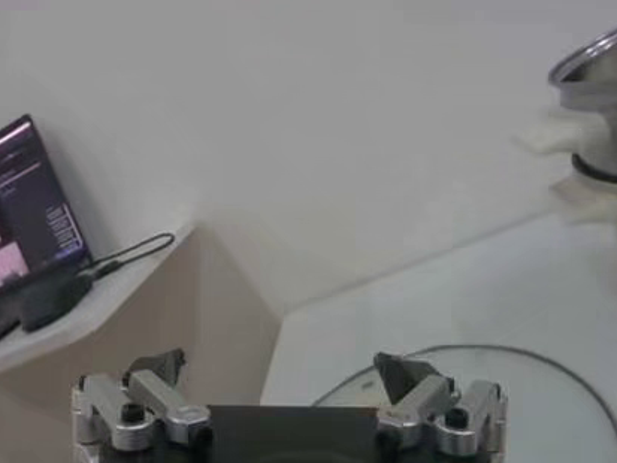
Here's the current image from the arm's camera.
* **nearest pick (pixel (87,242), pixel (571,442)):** Pixel (571,442)
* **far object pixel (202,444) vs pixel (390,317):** Pixel (390,317)
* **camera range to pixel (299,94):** 27in
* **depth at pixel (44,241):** 31in
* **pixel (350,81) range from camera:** 27in
